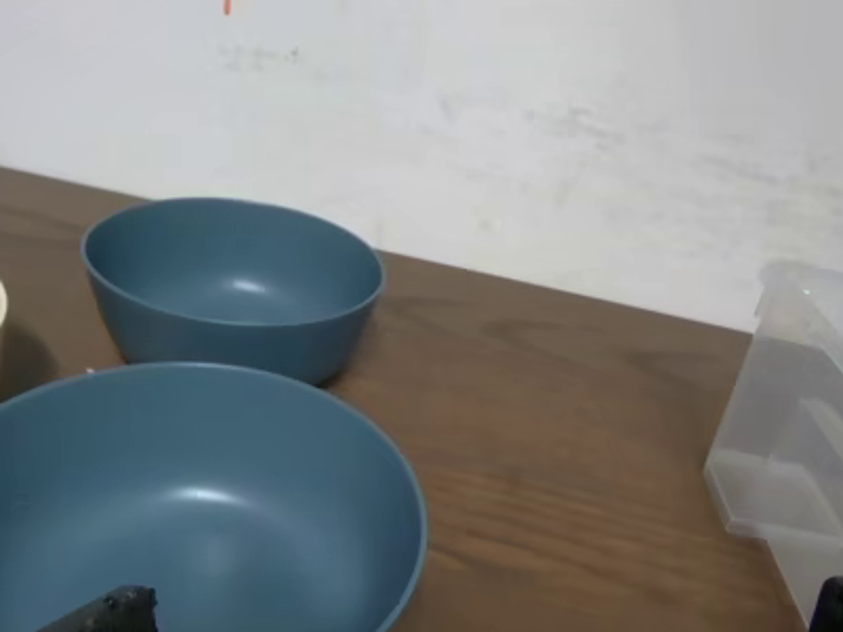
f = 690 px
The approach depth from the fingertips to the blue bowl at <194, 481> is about 19.0cm.
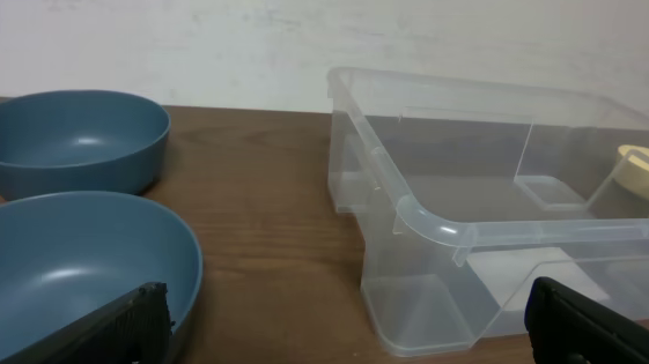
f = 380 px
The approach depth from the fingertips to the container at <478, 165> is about 37.0cm.
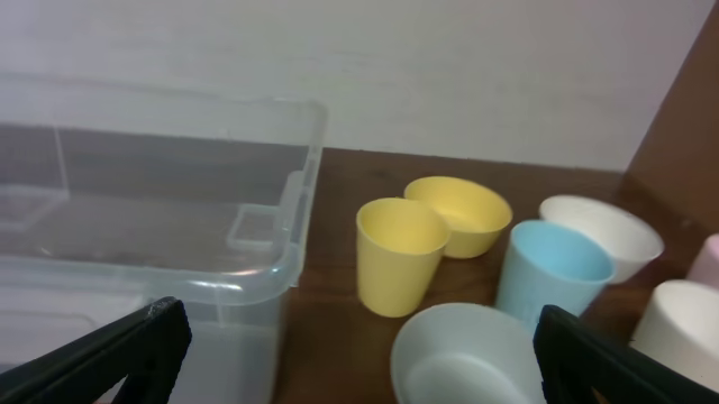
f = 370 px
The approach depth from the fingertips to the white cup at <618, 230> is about 28.1cm.
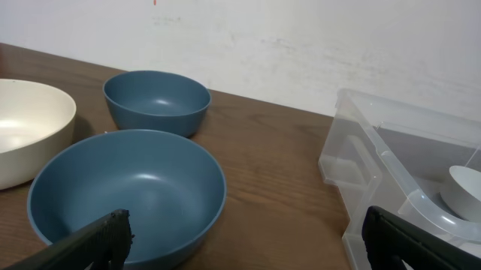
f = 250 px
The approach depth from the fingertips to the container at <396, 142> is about 30.2cm.
